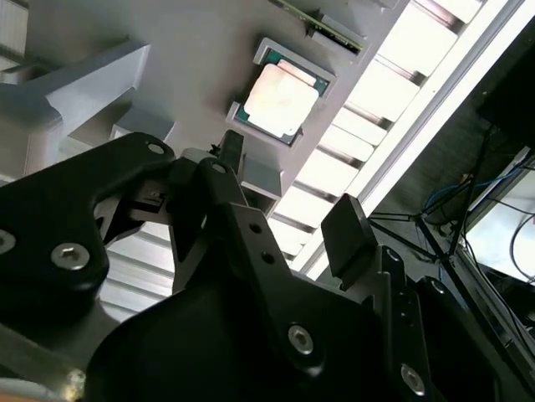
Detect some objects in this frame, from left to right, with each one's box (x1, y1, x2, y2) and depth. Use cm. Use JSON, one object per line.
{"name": "black metal frame", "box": [0, 133, 529, 402], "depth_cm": 6.8}
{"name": "green RAM stick", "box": [268, 0, 362, 54], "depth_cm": 20.8}

